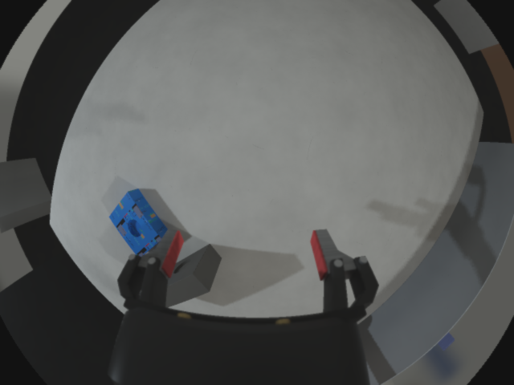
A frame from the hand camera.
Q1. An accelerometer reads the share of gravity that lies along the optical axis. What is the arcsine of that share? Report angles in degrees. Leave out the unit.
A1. 79

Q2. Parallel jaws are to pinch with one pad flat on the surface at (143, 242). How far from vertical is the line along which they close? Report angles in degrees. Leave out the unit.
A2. 0

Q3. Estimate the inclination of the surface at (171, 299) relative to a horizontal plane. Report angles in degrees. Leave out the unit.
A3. 0

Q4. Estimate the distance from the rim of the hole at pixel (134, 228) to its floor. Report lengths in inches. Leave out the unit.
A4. 0.3

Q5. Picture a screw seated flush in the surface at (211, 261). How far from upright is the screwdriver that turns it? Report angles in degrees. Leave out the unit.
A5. 90

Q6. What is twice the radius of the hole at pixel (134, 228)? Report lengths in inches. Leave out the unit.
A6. 1.1

